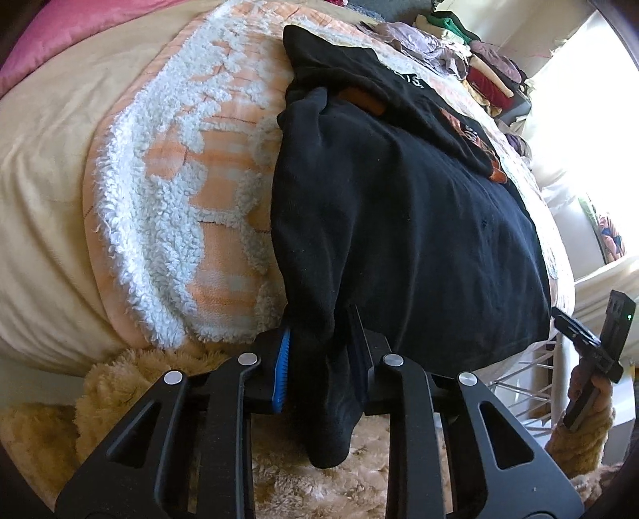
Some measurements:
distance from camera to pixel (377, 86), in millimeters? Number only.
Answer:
185
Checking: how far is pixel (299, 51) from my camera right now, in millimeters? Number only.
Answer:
196
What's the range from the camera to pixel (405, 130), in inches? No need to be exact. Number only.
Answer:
8
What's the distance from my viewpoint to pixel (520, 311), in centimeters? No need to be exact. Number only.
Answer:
20
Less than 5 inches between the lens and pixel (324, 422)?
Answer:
Yes
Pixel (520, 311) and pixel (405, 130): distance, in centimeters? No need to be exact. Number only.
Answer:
23
